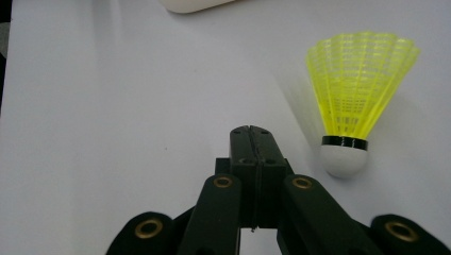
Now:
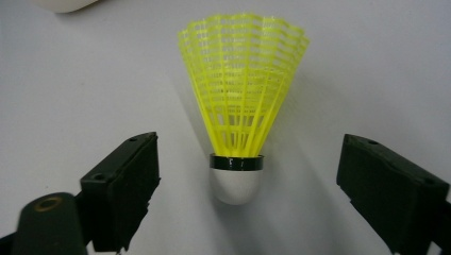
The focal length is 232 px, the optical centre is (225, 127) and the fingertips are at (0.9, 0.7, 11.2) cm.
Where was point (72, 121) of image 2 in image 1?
[187, 99]
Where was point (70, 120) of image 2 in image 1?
[185, 98]
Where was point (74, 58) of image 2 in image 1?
[187, 50]
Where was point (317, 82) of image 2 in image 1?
[397, 95]
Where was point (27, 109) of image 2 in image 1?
[145, 86]
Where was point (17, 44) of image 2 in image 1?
[135, 33]
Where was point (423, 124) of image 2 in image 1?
out of view
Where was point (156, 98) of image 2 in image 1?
[261, 90]
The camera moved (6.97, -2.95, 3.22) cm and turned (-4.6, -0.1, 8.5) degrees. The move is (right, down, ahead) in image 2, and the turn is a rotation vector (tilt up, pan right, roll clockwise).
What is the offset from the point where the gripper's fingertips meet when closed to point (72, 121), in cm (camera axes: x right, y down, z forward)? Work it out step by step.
In image 1: (187, 99)
Lens distortion: small
With the camera's turn undone = (187, 99) rotated by (4.6, 0.1, -8.5) degrees = (182, 86)
Parallax in x = 182 − 72 = 110 px
Pixels from centre = 182 − 225 = -43 px
Depth = (focal length × move right − pixels from centre × move ahead) ÷ parallax = (232 × 6.97 − (-43) × 3.22) ÷ 110 = (1617.04 − (-138.46)) ÷ 110 = 1755.5 ÷ 110 = 16.0 cm
Right of the camera = (x − centre x) × depth ÷ focal length = (72 − 225) × 16.0 ÷ 232 = -10.6 cm
Down from the camera = (y − centre y) × depth ÷ focal length = (121 − 127) × 16.0 ÷ 232 = -0.4 cm
Offset = (right, down, depth) − fingertips = (-10.6, -0.4, 16.0) − (0.9, 0.7, 11.2) = (-11.5, -1.1, 4.8) cm
Between the fingers? no
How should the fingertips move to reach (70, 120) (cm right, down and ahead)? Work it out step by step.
In image 1: (185, 98)
Lens distortion: small
With the camera's turn undone = (185, 98) rotated by (4.6, 0.1, -8.5) degrees = (180, 85)
Parallax in x = 180 − 70 = 110 px
Pixels from centre = 180 − 225 = -45 px
Depth = (focal length × move right − pixels from centre × move ahead) ÷ parallax = (232 × 6.97 − (-45) × 3.22) ÷ 110 = (1617.04 − (-144.9)) ÷ 110 = 1761.94 ÷ 110 = 16.0 cm
Right of the camera = (x − centre x) × depth ÷ focal length = (70 − 225) × 16.0 ÷ 232 = -10.7 cm
Down from the camera = (y − centre y) × depth ÷ focal length = (120 − 127) × 16.0 ÷ 232 = -0.5 cm
Offset = (right, down, depth) − fingertips = (-10.7, -0.5, 16.0) − (0.9, 0.7, 11.2) = (-11.6, -1.2, 4.8) cm
Between the fingers? no
